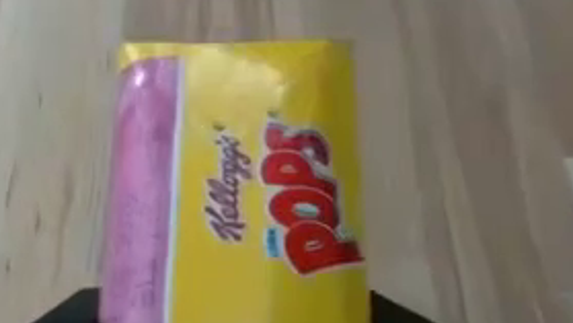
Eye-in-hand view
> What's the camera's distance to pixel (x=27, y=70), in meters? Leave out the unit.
0.272
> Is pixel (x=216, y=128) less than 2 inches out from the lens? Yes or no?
no
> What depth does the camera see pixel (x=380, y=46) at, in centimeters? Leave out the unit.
28.7
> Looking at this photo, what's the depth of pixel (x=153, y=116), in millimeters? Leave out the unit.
102
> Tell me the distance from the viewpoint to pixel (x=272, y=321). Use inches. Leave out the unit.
3.3
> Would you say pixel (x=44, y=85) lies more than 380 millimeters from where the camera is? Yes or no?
no
